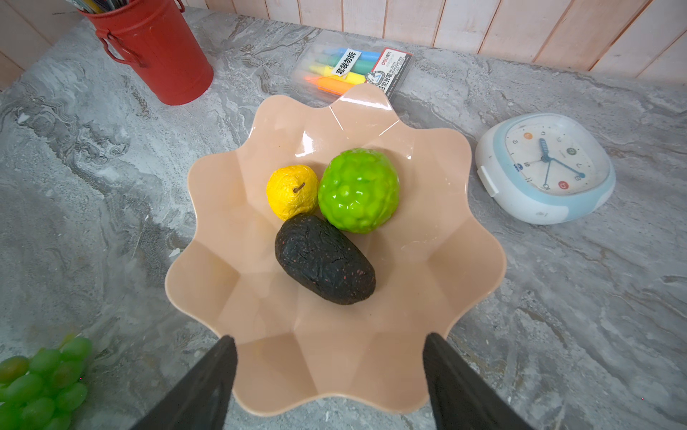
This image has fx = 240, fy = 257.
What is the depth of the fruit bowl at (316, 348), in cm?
17.7
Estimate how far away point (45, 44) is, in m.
0.494
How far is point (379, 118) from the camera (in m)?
0.234
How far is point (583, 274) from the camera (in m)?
0.210
